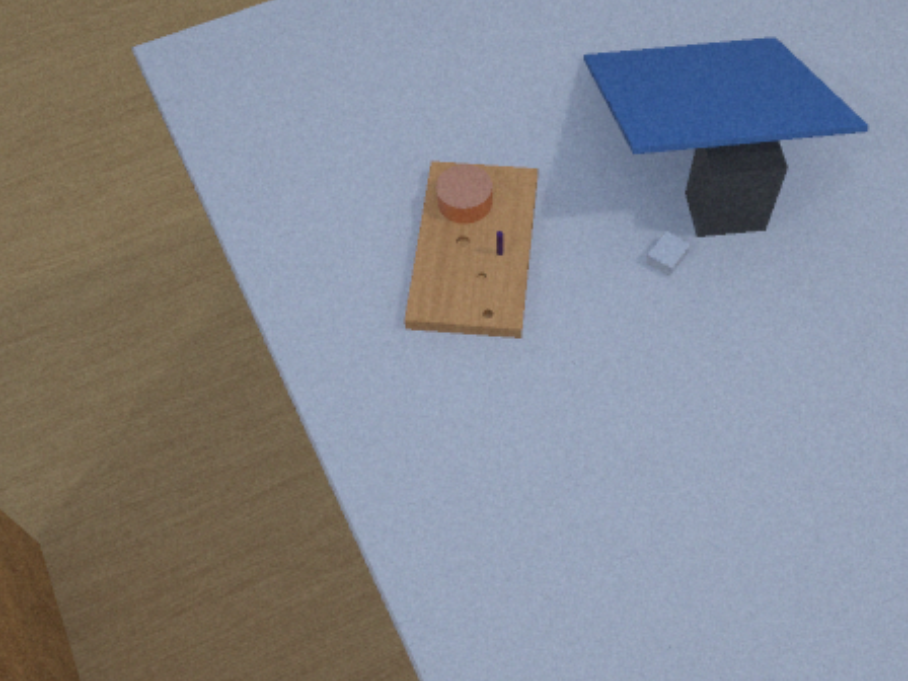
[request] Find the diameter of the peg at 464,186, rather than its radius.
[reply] about 3.8 cm
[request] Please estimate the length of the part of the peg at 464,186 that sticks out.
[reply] about 1.7 cm
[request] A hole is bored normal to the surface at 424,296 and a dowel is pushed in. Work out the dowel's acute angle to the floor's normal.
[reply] about 0°
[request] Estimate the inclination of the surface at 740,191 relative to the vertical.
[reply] about 0°
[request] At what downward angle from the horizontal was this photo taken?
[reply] about 59°
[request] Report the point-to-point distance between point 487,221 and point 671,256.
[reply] about 12.7 cm
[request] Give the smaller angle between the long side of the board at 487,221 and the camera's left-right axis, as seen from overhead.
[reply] about 83°
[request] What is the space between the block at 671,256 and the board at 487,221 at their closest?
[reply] about 7.9 cm
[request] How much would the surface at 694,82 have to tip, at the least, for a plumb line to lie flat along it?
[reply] about 64°
